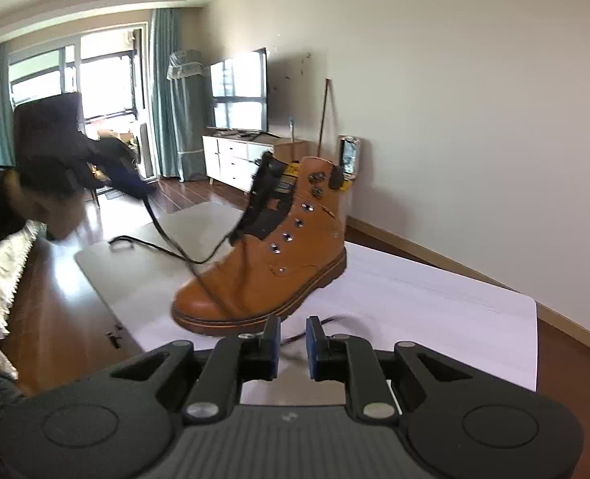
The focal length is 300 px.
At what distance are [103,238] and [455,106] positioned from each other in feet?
8.831

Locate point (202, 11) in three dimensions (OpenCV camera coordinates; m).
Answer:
(-1.168, -2.964, 2.912)

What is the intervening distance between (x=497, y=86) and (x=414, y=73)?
48.1 centimetres

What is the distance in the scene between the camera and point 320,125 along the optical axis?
2.050m

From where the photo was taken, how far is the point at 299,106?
2.156 metres

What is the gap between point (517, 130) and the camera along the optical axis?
3.358 ft

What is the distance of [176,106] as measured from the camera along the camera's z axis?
10.380 feet

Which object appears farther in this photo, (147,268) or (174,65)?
(174,65)

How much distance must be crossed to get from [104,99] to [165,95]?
192.3 centimetres

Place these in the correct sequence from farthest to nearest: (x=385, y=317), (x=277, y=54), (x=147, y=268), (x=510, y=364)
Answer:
(x=277, y=54) → (x=147, y=268) → (x=385, y=317) → (x=510, y=364)

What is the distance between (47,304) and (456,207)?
2.466m

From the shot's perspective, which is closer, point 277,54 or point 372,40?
point 372,40

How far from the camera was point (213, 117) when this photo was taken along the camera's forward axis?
3145 mm

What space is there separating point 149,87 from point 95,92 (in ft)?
5.605

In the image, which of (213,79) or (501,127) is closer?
(501,127)

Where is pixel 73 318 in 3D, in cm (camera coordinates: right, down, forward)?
(-122.7, 42.2, 128.2)

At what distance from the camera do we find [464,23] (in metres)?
1.005

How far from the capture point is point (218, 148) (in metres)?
2.790

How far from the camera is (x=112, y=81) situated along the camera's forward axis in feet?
12.947

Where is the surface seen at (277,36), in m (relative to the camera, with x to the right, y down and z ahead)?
(-0.137, -1.702, 2.089)

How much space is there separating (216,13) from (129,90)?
2.515 meters

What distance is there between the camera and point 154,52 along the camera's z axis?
2.889m

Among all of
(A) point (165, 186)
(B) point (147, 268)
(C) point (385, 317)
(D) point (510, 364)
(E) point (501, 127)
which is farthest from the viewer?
(A) point (165, 186)
